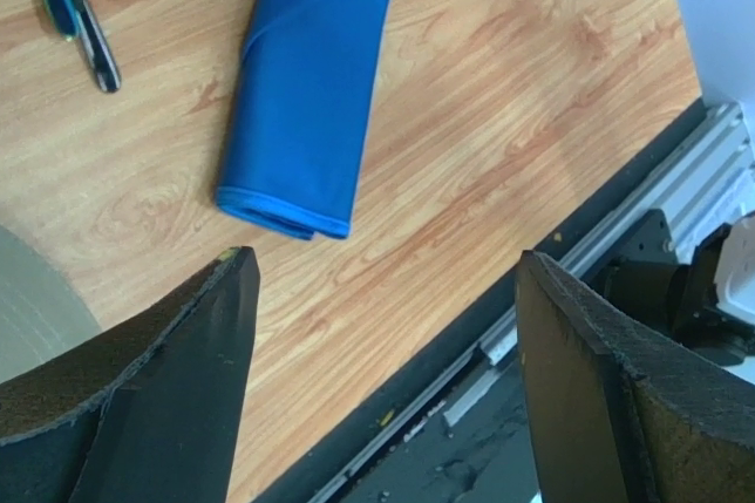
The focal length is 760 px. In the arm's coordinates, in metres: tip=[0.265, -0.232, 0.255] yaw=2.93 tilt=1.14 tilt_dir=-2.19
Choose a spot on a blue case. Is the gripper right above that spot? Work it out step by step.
Blue case: pixel (287, 185)
Going straight down, the gripper lands at: (48, 261)
Gap right in the picture ≈ 0.120 m
Gap up in the picture ≈ 0.040 m
Picture right, in the arm's axes = (cos(yaw), sin(yaw)) = (cos(2.93), sin(2.93)) = (-0.978, 0.210)
Picture up, in the arm's axes = (-sin(yaw), cos(yaw)) = (-0.210, -0.978)
Move = gap right * picture right + gap up * picture up = 0.120 * (-0.978, 0.210) + 0.040 * (-0.210, -0.978) = (-0.126, -0.014) m
New position = tip + move = (0.265, -0.232) + (-0.126, -0.014) = (0.139, -0.246) m
Length of the move = sqrt((-0.126)^2 + (-0.014)^2) = 0.127 m
Lined up (within 0.02 m)? 0.127 >= 0.02, so no
